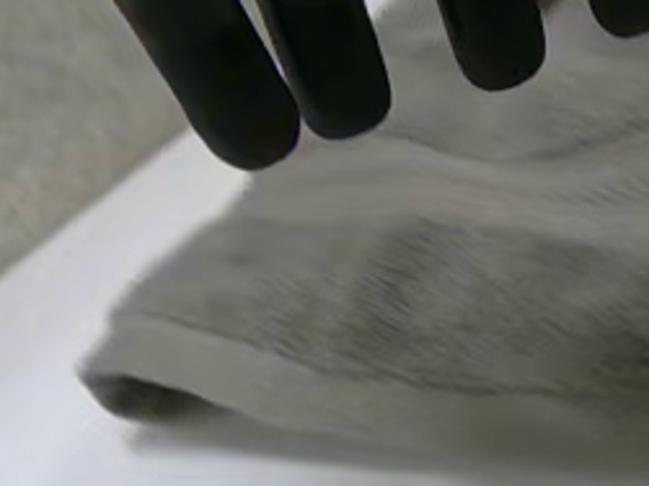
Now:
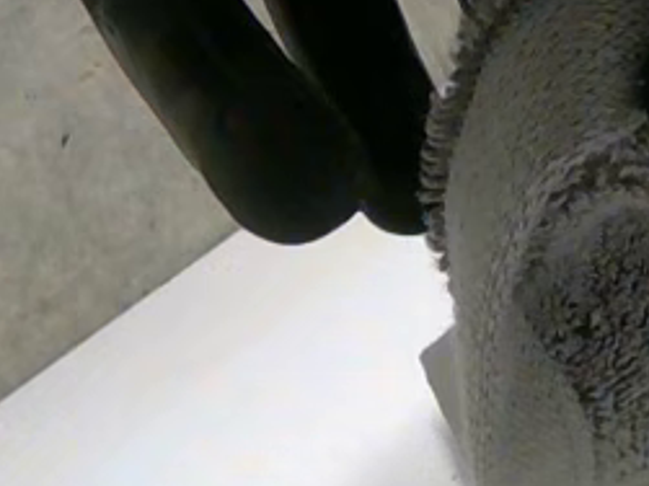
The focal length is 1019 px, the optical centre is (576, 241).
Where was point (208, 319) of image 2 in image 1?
out of view
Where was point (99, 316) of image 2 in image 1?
out of view
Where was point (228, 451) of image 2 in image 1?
out of view
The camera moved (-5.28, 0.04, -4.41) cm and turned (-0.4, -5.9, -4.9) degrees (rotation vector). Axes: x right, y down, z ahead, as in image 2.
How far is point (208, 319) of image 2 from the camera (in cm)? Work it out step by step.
Same point in image 1: out of view, so can't triangulate
Depth ~ 51.8 cm
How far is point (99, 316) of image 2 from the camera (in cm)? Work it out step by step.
Same point in image 1: out of view, so can't triangulate
Depth ~ 59.2 cm
